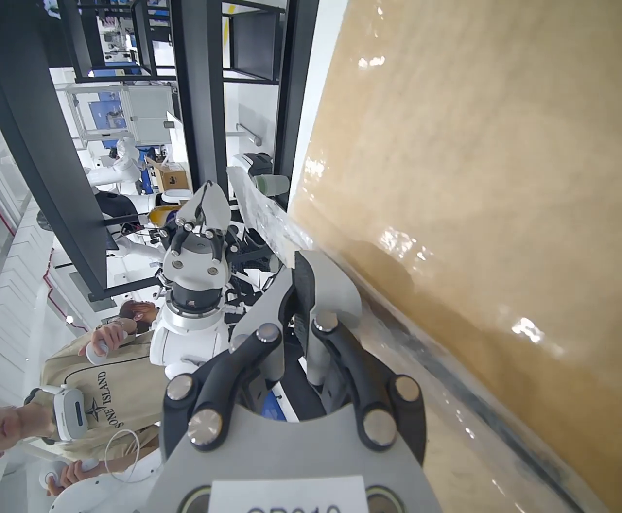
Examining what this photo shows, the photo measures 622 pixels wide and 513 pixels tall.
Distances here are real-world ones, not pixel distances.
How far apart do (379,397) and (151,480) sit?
1.861 ft

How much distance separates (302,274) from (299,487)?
7.1cm

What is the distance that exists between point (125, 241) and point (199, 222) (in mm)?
1344

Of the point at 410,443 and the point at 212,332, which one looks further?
the point at 212,332

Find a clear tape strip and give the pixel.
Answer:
(264, 214)

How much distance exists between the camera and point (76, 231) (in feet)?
1.555

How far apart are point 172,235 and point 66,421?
894 mm

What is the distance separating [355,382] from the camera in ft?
0.217

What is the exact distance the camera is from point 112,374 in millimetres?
779

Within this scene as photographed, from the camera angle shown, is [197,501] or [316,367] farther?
[316,367]

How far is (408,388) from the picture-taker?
0.222 feet

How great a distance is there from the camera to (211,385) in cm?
6.4

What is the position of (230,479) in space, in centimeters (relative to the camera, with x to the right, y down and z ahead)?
(-1.6, 4.9, 4.8)

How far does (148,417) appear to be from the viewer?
2.398 feet

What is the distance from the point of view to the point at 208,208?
23.7 centimetres

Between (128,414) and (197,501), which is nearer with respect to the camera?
(197,501)

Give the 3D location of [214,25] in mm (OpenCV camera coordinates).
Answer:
(-145, -356, 342)

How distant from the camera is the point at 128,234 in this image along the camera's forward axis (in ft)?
4.168
